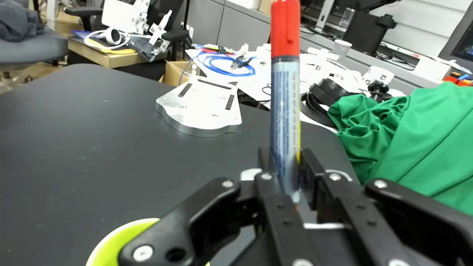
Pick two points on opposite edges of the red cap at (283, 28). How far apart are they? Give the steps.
Physical size ≈ 1.6 cm
Edge pixels: (271, 28), (299, 28)
Size in pixels = 299 − 271 = 28 px
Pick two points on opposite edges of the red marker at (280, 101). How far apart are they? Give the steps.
Physical size ≈ 1.6 cm
Edge pixels: (271, 101), (299, 101)
Size in pixels = 299 − 271 = 28 px
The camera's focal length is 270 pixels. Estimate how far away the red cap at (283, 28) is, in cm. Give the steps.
Distance from the camera = focal length × physical size ÷ size in pixels = 270 × 1.6 ÷ 28 = 15.4 cm
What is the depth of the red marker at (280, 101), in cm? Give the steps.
Distance from the camera = focal length × physical size ÷ size in pixels = 270 × 1.6 ÷ 28 = 15.4 cm
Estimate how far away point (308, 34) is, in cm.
214.5
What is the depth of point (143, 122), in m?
0.535
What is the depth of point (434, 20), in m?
1.877
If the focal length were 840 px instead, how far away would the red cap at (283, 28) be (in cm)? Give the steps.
Distance from the camera = focal length × physical size ÷ size in pixels = 840 × 1.6 ÷ 28 = 48.0 cm
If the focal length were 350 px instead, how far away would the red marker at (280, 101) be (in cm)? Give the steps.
Distance from the camera = focal length × physical size ÷ size in pixels = 350 × 1.6 ÷ 28 = 20.0 cm
